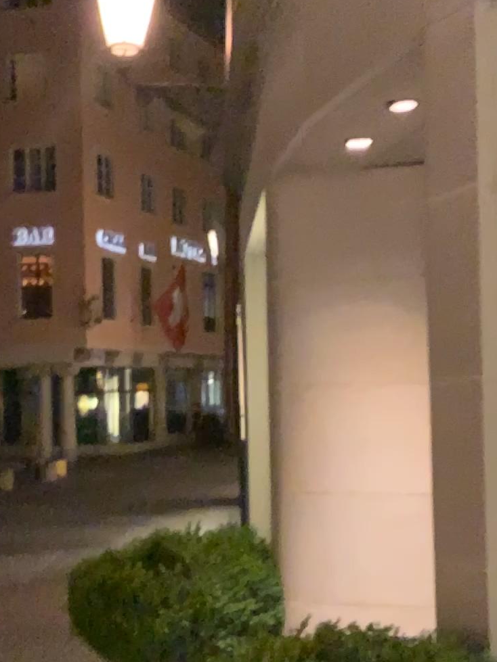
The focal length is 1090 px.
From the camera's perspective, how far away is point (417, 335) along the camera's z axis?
4.53 m

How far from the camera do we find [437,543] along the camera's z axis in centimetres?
259

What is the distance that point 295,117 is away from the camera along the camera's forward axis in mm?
3857

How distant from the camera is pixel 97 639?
456 cm

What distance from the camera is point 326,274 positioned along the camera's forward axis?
4.60 m

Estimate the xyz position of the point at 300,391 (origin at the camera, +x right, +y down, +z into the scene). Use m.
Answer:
(0.22, 0.26, 4.60)

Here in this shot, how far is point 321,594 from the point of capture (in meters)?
4.52

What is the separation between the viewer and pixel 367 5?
3.18 metres

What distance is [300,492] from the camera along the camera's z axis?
457cm

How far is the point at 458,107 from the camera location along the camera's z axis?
271cm
